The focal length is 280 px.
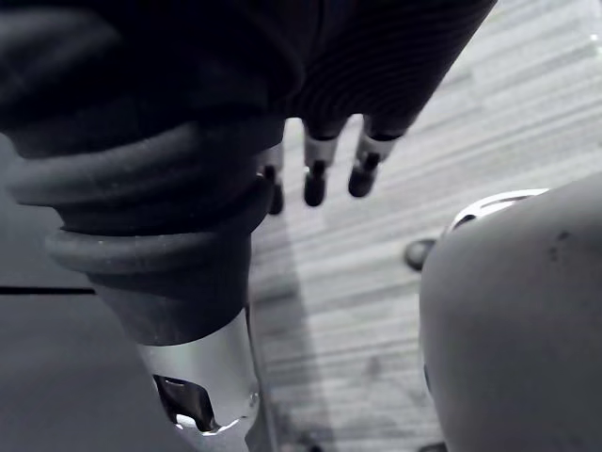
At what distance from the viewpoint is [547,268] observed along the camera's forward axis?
115 mm

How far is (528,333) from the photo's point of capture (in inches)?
4.59

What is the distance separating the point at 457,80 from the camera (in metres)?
0.552

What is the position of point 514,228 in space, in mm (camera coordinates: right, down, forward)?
(75, -3, 96)

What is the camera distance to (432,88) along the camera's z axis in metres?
0.095

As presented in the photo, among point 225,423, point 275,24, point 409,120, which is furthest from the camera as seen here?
point 409,120

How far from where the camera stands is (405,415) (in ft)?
1.771

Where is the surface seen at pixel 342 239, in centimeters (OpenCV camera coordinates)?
(10.6, 0.4, 61.0)

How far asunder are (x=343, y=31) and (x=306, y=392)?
66.8 cm

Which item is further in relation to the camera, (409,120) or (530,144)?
(530,144)

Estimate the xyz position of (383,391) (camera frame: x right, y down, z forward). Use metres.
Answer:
(0.176, 0.301, 0.558)

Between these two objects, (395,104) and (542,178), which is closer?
(395,104)

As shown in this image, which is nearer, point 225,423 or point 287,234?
point 225,423

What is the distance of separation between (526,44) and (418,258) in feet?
1.441

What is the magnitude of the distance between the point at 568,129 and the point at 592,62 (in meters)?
0.129

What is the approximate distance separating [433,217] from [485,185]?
106mm

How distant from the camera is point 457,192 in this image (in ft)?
1.765

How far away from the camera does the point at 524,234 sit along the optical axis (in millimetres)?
93

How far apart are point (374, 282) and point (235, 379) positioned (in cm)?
53.3

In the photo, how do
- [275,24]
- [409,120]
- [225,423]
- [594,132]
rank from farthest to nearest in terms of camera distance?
[594,132] → [409,120] → [225,423] → [275,24]

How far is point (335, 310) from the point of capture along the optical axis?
60.5cm

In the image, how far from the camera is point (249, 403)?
90 millimetres

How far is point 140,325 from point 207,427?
39mm
